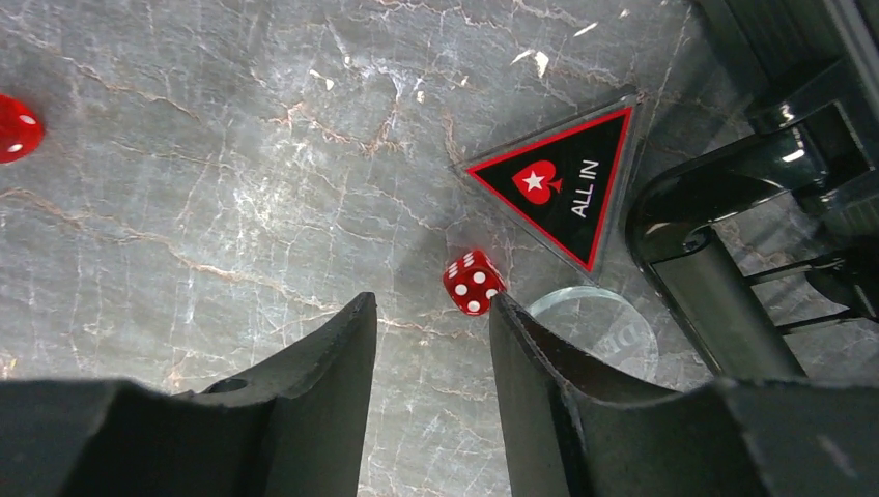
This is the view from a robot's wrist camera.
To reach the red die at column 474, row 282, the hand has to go right.
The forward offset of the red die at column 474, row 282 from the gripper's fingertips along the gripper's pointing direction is 1 cm.
